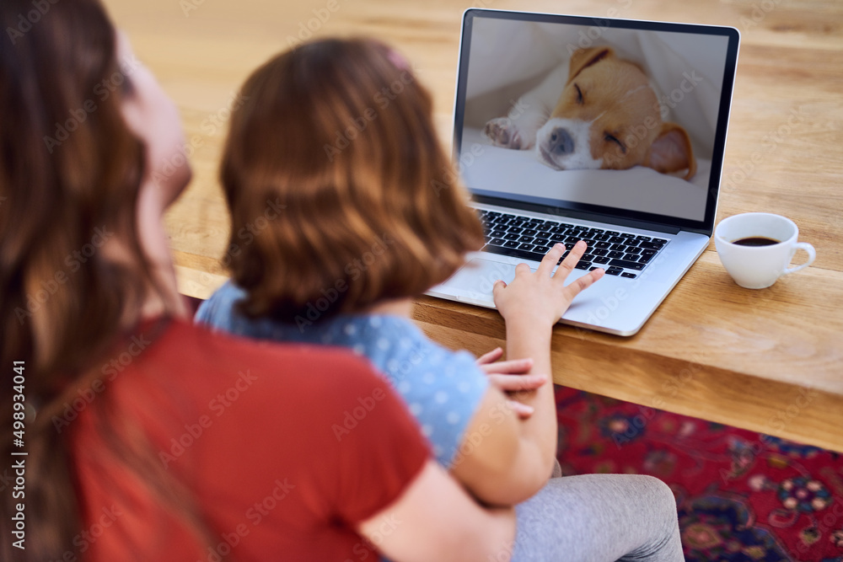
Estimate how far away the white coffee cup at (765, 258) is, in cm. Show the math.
Edges: (716, 250), (815, 251)
Actual size ≈ 11.7 cm
Size in pixels = √((815 − 716)² + (251 − 250)²) = 99 px
Focal length ≈ 2000 px
Depth = focal length × actual size ÷ size in pixels = 2000 × 11.7 ÷ 99 = 236.4 cm
